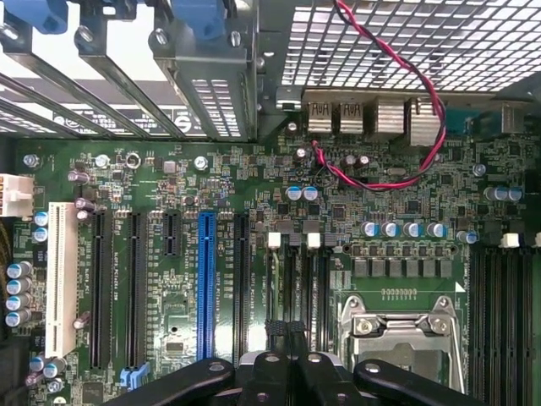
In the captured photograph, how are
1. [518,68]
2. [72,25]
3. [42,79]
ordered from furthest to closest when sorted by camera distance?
1. [518,68]
2. [42,79]
3. [72,25]

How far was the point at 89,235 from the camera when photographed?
198 millimetres

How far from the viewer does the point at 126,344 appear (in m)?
0.195

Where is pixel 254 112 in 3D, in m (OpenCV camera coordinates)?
(-0.007, -0.043, 0.152)

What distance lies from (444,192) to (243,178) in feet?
0.412

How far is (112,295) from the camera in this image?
198mm

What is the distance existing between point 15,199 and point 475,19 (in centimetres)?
22.6

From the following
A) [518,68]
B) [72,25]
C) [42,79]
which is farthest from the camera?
[518,68]

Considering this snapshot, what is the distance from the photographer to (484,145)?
8.22 inches

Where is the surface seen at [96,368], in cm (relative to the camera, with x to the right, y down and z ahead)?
(-10.1, 9.4, 19.2)

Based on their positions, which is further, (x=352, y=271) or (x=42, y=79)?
(x=352, y=271)

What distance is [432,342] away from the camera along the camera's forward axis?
0.649 ft

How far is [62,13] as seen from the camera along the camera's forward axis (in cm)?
8.6

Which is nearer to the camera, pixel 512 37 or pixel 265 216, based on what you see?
pixel 512 37

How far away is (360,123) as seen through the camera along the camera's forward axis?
0.189 meters

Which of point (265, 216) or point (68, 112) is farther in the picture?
point (265, 216)

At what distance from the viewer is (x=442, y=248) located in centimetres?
20.5

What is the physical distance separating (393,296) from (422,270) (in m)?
0.024

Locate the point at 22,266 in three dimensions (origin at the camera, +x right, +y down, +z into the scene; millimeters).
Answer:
(-144, 34, 191)

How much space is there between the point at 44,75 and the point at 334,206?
15.5 centimetres

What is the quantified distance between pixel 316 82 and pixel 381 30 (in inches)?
2.03

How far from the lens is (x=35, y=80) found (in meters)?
0.113

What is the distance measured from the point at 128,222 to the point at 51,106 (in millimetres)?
78
